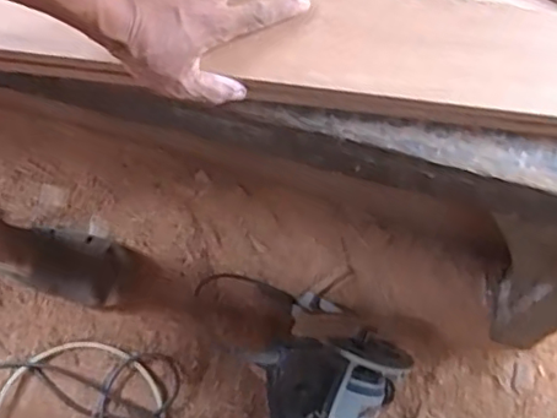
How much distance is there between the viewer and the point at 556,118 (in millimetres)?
593

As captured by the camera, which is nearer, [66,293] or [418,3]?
[418,3]

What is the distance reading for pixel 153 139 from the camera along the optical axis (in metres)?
1.18

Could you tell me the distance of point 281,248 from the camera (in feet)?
3.85

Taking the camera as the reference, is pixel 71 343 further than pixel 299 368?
Yes

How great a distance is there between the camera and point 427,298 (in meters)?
1.14

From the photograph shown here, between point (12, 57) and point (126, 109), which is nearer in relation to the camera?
point (12, 57)

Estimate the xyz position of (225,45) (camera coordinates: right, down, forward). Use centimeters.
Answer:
(-4.5, -13.8, 58.9)

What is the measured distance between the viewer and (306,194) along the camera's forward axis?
1161mm

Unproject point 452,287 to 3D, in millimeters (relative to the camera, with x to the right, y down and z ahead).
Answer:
(283, 128, 1131)

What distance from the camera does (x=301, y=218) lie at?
1173mm

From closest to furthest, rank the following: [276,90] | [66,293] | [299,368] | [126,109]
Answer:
1. [276,90]
2. [126,109]
3. [299,368]
4. [66,293]

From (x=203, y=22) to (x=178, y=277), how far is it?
669 mm

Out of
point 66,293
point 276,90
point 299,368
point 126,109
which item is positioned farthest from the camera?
point 66,293

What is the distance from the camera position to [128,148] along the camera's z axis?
3.925ft

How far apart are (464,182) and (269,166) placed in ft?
1.79

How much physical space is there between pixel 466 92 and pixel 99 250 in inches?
30.11

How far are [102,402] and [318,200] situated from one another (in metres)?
0.48

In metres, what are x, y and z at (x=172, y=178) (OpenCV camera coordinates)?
(-0.181, -0.053, 1.194)

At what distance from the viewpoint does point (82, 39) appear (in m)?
0.59

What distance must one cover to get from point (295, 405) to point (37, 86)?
0.54 metres

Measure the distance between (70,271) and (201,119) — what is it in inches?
21.07

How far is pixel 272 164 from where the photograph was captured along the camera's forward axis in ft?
3.79
